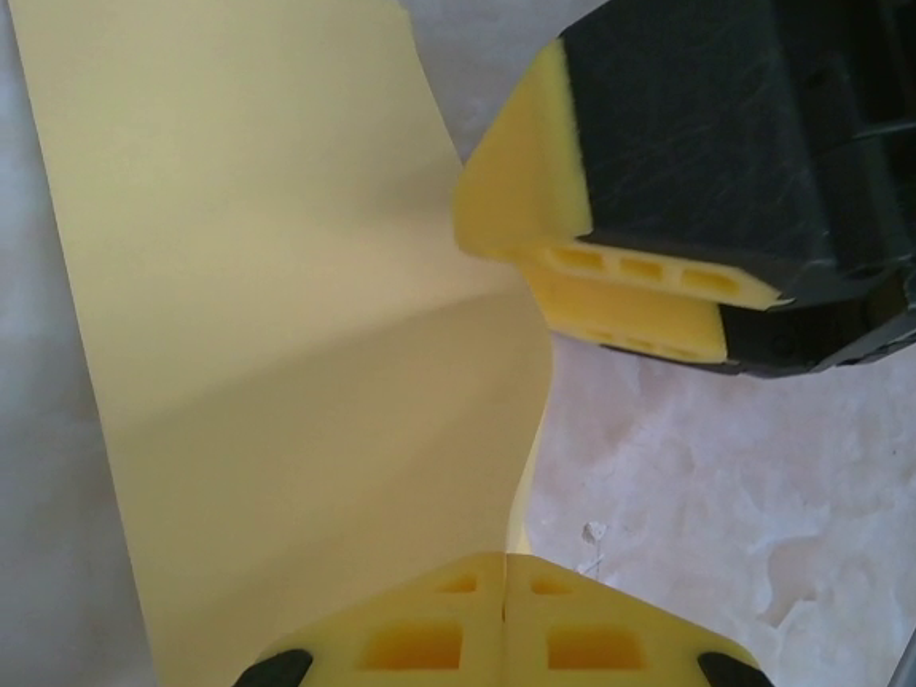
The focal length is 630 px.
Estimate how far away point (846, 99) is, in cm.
8.8
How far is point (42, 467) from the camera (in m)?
0.12
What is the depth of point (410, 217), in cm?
16.9
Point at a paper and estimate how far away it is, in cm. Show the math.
Pixel: (320, 383)
Edge pixels: (86, 353), (491, 264)
Span in the image = √((491 - 86)² + (353 - 264)²) = 415 px
Physical span ≈ 10.1 cm
Depth = focal length · physical span / span in the image = 630 · 10.1 / 415 = 15.3 cm
